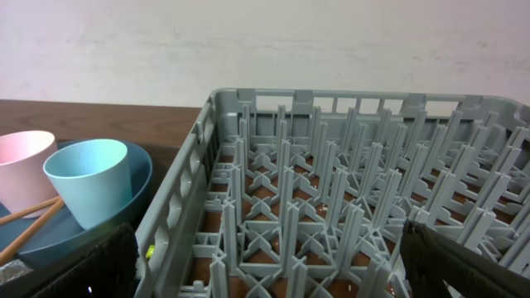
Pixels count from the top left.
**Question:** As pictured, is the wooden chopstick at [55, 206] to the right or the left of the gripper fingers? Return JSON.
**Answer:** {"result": "left"}

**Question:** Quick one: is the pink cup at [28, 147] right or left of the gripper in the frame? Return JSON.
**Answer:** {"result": "left"}

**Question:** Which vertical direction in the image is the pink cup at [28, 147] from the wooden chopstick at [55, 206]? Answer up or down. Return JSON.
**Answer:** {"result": "up"}

